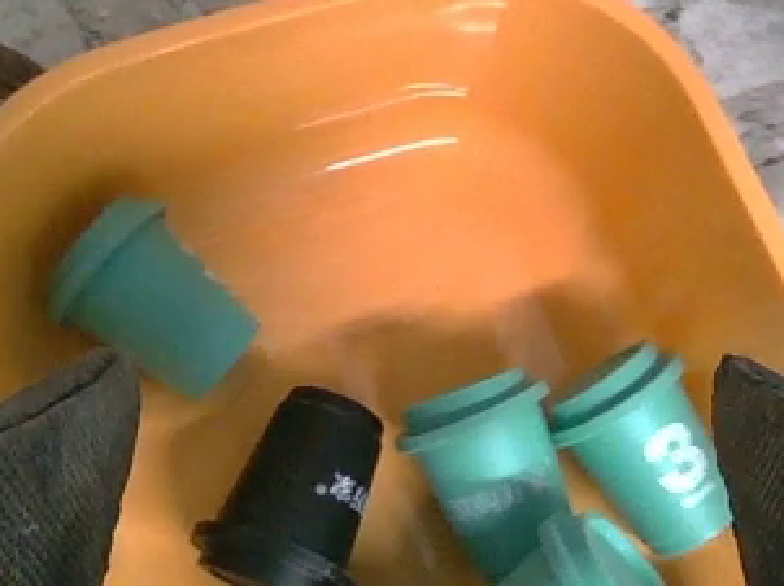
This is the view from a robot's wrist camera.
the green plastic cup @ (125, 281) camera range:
219mm.
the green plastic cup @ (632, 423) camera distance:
224mm.
